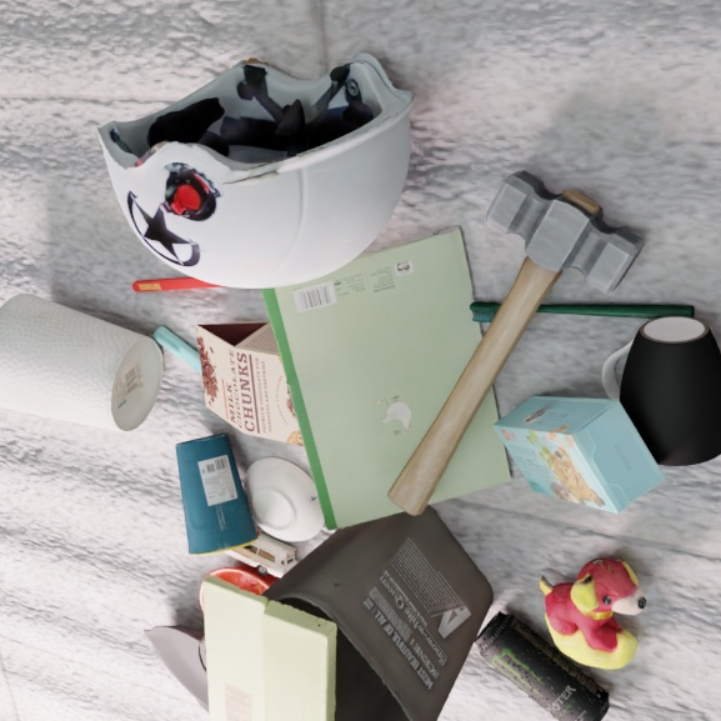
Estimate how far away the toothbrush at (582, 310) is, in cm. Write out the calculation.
Edge pixels: (471, 311), (695, 311)
True size across the line of sight ≈ 18.8 cm
Size in pixels = 695 - 471 = 224 px
Focal length ≈ 1150 px
Depth = focal length * true size / size in pixels = 1150 * 18.8 / 224 = 96.5 cm
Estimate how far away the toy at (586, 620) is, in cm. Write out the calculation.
Edge pixels: (597, 557), (597, 669)
True size across the line of sight ≈ 10.4 cm
Size in pixels = 669 - 557 = 112 px
Depth = focal length * true size / size in pixels = 1150 * 10.4 / 112 = 106.8 cm
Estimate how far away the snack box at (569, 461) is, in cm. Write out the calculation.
Edge pixels: (539, 395), (620, 511)
True size across the line of sight ≈ 11.7 cm
Size in pixels = sqrt((620 - 539)^2 + (511 - 395)^2) = 141 px
Depth = focal length * true size / size in pixels = 1150 * 11.7 / 141 = 95.4 cm
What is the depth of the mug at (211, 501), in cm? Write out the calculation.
Edge pixels: (202, 437), (226, 550)
True size across the line of sight ≈ 12.6 cm
Size in pixels = sqrt((226 - 202)^2 + (550 - 437)^2) = 116 px
Depth = focal length * true size / size in pixels = 1150 * 12.6 / 116 = 124.9 cm
